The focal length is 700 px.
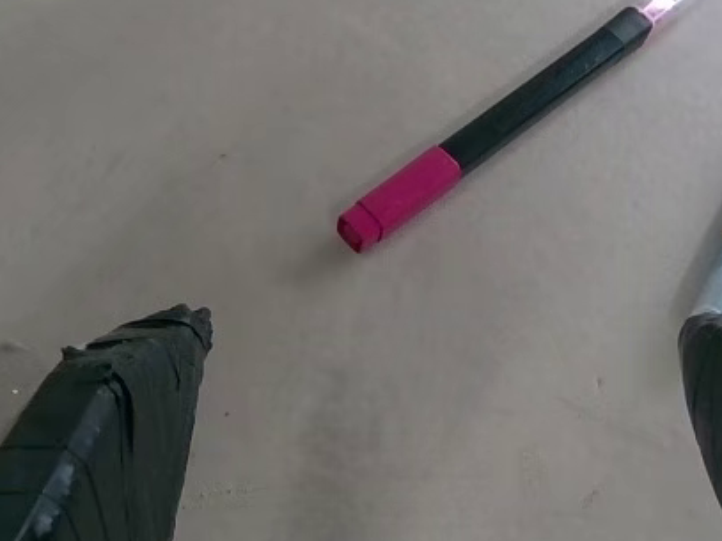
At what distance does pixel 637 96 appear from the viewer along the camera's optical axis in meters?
0.191

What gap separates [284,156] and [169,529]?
104 mm

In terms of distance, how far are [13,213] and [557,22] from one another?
0.153 metres

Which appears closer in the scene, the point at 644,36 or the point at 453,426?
the point at 453,426

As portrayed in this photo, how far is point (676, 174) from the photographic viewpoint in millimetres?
180

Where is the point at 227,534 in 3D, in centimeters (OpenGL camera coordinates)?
(-2.5, -4.9, -13.0)

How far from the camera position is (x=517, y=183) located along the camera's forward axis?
0.573 ft

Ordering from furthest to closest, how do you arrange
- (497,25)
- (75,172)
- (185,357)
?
(497,25)
(75,172)
(185,357)

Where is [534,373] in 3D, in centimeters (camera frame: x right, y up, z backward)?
(3.8, -2.2, -15.1)

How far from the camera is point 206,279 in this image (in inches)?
6.05

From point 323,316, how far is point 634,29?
0.414 feet

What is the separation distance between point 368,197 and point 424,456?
6.0cm

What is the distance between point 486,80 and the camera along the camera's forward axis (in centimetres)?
18.8

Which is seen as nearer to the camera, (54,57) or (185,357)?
(185,357)

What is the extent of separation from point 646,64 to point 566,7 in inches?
1.12

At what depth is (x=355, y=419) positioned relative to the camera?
0.142m

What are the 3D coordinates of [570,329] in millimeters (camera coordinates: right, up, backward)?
(47, -13, -157)

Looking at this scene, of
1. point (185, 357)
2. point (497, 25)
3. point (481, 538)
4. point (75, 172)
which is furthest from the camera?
point (497, 25)

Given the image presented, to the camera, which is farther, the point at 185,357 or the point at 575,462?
the point at 575,462

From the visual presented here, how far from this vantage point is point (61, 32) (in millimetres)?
180

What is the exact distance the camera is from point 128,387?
0.074 meters

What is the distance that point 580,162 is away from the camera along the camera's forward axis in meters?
0.180
